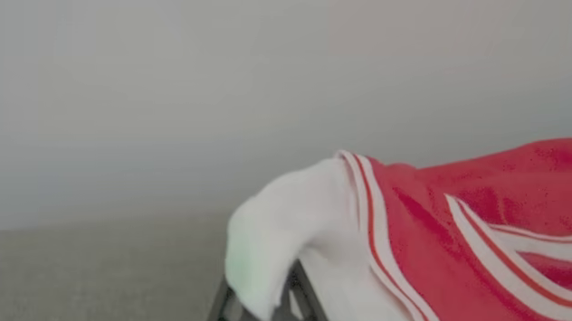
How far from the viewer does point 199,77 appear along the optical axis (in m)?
0.343

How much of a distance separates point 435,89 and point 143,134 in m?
0.240

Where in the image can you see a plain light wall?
(143, 18)

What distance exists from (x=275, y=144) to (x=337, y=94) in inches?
2.68

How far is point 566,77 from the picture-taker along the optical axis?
36.0cm

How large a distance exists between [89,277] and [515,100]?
13.95 inches

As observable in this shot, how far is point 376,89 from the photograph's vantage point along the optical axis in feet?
1.173

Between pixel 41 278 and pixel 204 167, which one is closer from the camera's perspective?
pixel 41 278

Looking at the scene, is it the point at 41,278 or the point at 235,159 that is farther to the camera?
the point at 235,159

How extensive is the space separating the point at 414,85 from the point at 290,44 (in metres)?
0.103

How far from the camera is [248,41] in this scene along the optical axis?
1.078ft

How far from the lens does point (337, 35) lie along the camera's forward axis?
1.091ft

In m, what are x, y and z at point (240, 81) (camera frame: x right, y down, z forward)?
(-0.035, -0.059, 0.347)

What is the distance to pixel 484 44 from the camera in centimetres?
34.0

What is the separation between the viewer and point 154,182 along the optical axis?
1.362 feet

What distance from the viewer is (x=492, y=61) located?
34.8cm

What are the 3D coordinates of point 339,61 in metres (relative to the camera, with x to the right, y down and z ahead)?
(0.040, -0.073, 0.341)
